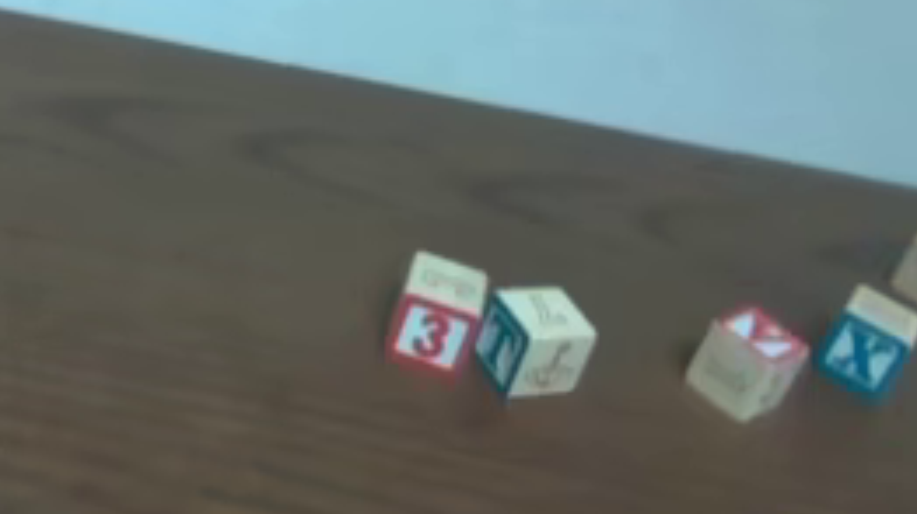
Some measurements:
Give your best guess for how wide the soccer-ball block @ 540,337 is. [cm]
~4.2 centimetres
